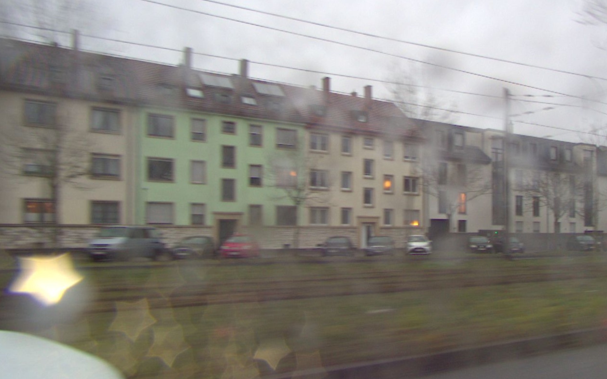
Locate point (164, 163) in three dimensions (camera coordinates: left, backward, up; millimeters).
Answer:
(11571, -41412, 2062)

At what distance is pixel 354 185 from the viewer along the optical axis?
43.1m

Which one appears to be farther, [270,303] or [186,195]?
[186,195]

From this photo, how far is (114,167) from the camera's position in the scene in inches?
1395

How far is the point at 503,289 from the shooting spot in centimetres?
917

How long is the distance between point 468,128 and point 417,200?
38.2 feet

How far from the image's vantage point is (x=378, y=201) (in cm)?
4403

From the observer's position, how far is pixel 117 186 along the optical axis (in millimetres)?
34949

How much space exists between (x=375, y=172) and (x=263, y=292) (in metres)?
35.6

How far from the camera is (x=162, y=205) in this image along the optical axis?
36.3 meters

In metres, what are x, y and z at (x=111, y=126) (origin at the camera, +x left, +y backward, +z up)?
(13.39, -35.34, 4.20)

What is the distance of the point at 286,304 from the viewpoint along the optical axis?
808cm

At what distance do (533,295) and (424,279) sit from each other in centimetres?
361

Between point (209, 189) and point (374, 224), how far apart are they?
50.6ft

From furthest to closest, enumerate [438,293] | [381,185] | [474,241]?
1. [381,185]
2. [474,241]
3. [438,293]

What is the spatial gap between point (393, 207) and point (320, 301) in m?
37.4

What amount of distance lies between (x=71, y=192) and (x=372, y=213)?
2406 centimetres

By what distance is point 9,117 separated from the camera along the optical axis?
32.7m

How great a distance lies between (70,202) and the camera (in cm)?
3368

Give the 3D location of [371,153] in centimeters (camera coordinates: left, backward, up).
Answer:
(-631, -4396, 324)

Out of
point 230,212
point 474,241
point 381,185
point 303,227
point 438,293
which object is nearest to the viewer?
point 438,293

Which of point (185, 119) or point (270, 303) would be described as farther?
point (185, 119)

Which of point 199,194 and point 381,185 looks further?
point 381,185
